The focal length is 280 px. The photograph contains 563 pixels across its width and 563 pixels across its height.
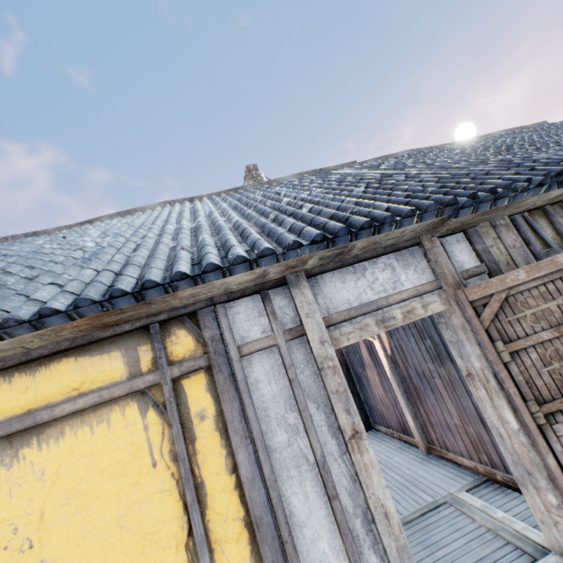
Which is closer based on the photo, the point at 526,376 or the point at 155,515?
the point at 155,515

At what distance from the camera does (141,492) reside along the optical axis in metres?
1.90

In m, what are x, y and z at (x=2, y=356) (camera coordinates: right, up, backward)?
(-1.85, -0.50, -1.87)

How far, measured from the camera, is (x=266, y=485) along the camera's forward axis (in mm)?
1959

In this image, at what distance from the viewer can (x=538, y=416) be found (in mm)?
2188

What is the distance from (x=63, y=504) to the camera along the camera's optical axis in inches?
72.2

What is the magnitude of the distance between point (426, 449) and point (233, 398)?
4.45m

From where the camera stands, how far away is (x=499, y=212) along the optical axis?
2541 mm

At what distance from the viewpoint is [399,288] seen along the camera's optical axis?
8.48 feet

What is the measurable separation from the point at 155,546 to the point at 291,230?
7.75 feet

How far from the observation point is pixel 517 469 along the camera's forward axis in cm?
237

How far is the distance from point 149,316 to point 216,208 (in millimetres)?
2674

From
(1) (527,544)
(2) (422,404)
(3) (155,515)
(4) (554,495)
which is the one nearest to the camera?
(3) (155,515)

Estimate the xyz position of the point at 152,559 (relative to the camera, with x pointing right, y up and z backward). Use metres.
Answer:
(-0.82, -1.77, -1.80)

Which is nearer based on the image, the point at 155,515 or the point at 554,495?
the point at 155,515

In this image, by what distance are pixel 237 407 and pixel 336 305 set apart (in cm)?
115

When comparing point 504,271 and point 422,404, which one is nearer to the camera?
point 504,271

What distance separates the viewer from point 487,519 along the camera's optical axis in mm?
3018

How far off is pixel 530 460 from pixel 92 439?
3314 mm

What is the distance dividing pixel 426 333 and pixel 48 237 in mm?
6106

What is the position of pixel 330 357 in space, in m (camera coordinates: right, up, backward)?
(0.39, -0.61, -2.25)

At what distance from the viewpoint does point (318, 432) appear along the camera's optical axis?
2.13 meters

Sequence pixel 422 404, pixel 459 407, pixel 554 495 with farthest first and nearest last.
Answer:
pixel 422 404
pixel 459 407
pixel 554 495
